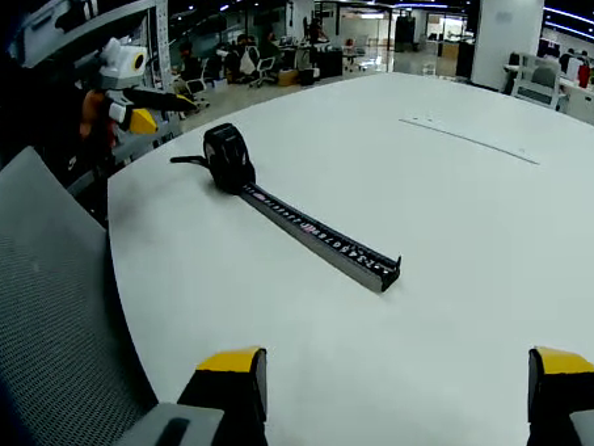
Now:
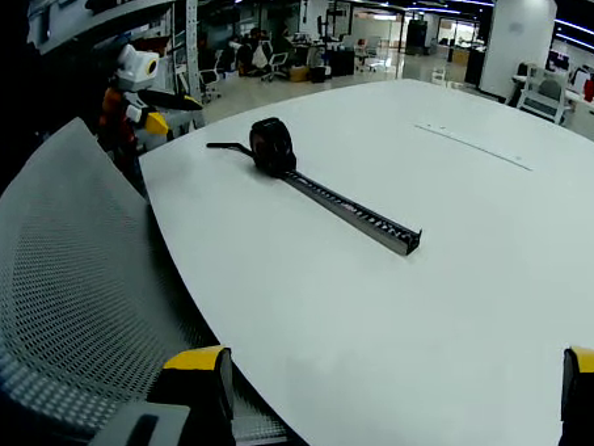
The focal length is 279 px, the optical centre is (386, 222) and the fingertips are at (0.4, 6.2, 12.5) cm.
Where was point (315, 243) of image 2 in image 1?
[268, 279]
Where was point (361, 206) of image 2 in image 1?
[324, 226]
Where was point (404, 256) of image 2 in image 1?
[379, 293]
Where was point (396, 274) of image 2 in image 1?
[368, 317]
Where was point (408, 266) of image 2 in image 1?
[383, 306]
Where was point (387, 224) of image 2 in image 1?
[357, 250]
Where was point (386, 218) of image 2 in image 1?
[355, 241]
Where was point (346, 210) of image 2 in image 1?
[307, 232]
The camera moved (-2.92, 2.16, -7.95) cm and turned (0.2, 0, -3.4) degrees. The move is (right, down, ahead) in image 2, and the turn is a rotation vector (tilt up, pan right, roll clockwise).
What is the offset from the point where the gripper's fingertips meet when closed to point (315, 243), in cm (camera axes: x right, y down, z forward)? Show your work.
Match in image 1: (268, 279)
Lens distortion: too large to triangulate
Estimated depth ≈ 31.3 cm
Right of the camera ≈ -8.2 cm
Down from the camera ≈ 2.4 cm
From the fingertips = (right, down, depth) - fingertips = (-8.2, 2.4, 31.3) - (0.4, 6.2, 12.5) = (-8.6, -3.8, 18.8) cm
Is that point where the fingertips would close? no
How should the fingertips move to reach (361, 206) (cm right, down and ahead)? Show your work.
Match in image 1: (324, 226)
Lens distortion: small
Corrected for the turn = (324, 226) rotated by (-0.2, 0, 3.4) degrees = (324, 223)
Shift in x = 324 - 361 = -37 px
Pixels from centre = 324 - 386 = -62 px
Depth = (focal length × move right - pixels from centre × move ahead) / shift = (279 × (-2.92) - (-62) × (-7.95)) / (-37) = (-814.68 - 492.9) / (-37) = -1307.58 / (-37) = 35.3 cm
Right of the camera = (x - centre x) × depth / focal length = (361 - 386) × 35.3 / 279 = -3.2 cm
Down from the camera = (y - centre y) × depth / focal length = (206 - 222) × 35.3 / 279 = -2.0 cm
From the fingertips = (right, down, depth) - fingertips = (-3.2, -2.0, 35.3) - (0.4, 6.2, 12.5) = (-3.6, -8.2, 22.8) cm
Is that point where the fingertips would close? no
